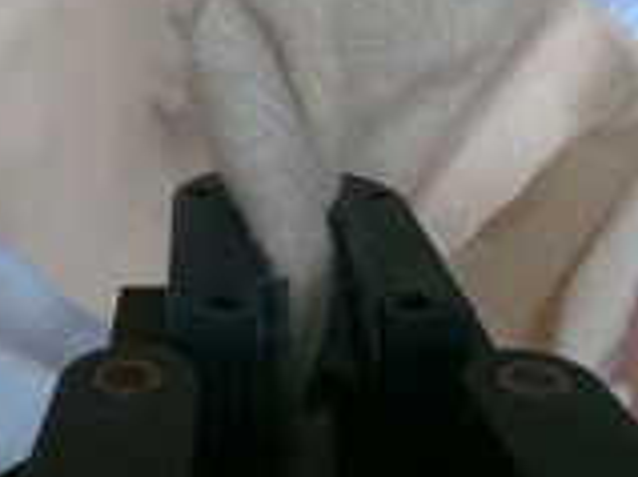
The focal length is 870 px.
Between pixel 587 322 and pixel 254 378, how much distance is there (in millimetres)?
59

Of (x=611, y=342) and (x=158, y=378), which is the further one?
(x=611, y=342)

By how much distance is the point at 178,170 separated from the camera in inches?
5.63

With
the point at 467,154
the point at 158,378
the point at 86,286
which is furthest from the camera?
the point at 86,286

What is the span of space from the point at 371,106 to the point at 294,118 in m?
0.015

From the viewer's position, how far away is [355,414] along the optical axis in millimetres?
84

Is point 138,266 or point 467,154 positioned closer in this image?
point 467,154

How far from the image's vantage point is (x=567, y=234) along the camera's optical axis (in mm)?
128

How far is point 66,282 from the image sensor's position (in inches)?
5.60

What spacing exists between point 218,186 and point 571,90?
5.7 centimetres

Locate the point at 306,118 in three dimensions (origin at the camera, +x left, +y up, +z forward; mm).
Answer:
(2, 13, 96)

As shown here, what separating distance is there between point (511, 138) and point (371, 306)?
0.172ft

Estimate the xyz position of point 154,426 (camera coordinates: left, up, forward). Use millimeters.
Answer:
(13, -15, 67)

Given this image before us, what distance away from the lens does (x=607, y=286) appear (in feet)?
0.406

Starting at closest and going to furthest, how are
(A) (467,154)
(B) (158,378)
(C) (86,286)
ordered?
(B) (158,378) < (A) (467,154) < (C) (86,286)

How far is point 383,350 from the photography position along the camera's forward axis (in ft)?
0.263

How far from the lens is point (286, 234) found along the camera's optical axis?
0.093 m

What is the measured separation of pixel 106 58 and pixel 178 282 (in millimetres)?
70

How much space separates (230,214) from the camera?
0.320 ft

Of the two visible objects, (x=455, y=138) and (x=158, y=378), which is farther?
(x=455, y=138)

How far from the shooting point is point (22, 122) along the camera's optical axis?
139 mm

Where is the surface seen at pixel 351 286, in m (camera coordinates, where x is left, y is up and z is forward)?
(-0.003, -0.005, 0.091)

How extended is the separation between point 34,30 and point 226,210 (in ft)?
0.204
